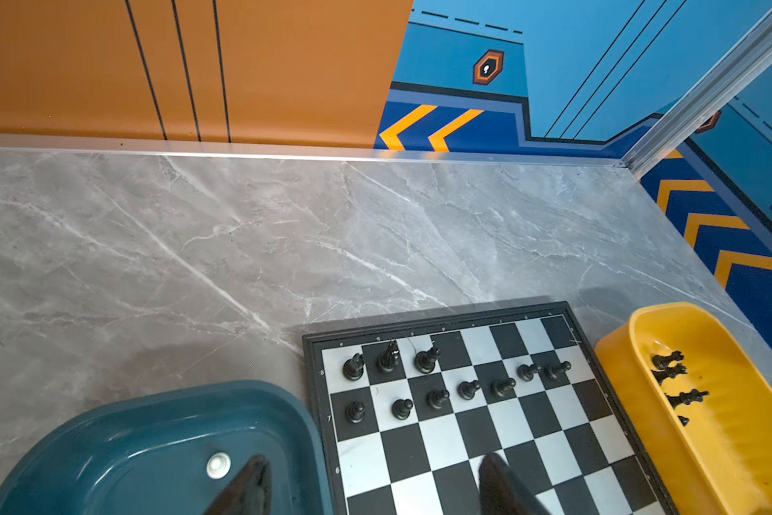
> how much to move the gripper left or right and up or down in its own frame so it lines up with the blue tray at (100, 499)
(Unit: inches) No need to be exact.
It's 7 inches to the left and 5 inches down in the gripper's frame.
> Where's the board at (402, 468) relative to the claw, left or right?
Pretty sure it's right.
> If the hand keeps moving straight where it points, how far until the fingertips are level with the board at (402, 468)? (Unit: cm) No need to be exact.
Roughly 11 centimeters.
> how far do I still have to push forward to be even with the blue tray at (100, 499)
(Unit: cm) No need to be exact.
About 8 centimeters along the axis.
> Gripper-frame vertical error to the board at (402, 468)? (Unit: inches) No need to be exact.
For the arm to point straight at the board at (402, 468), its up/down shift in gripper coordinates is 6 inches down.
